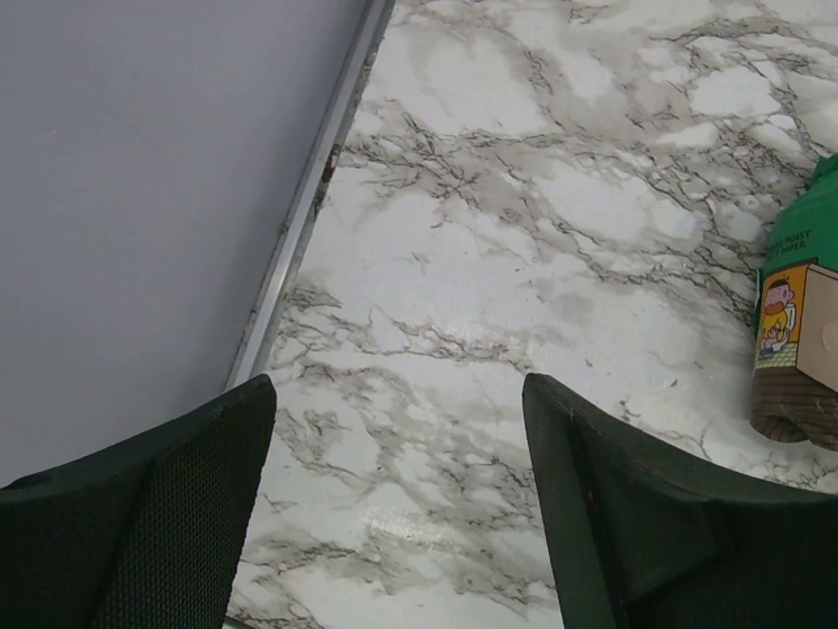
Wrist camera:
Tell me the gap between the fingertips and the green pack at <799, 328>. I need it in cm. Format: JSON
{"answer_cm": 23.5}
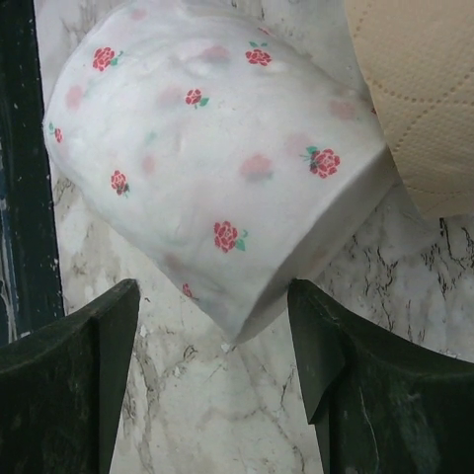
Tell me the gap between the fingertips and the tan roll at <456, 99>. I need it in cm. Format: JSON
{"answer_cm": 9.8}
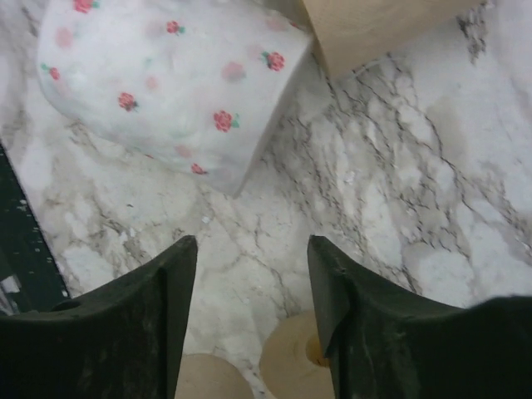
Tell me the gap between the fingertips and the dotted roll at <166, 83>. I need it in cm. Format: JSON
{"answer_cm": 8.2}
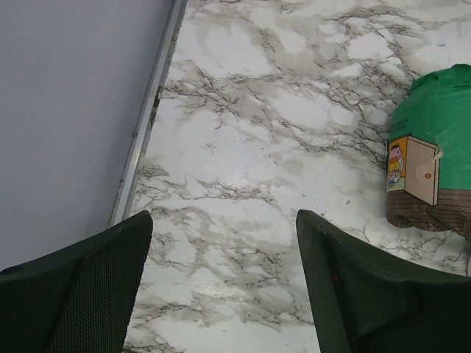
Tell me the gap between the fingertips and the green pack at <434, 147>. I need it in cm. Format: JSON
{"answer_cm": 23.2}
